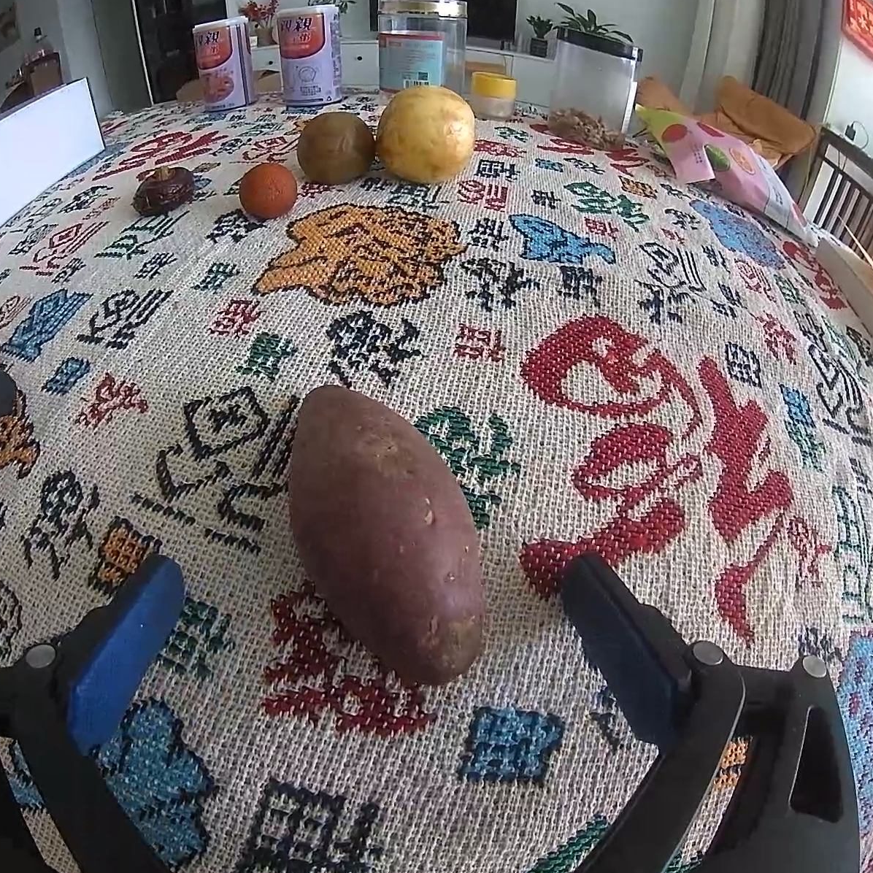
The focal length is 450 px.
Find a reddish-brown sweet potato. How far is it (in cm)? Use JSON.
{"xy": [388, 536], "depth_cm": 8.4}
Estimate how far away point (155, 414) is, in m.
0.143
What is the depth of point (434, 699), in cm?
9.1
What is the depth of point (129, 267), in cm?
20.4
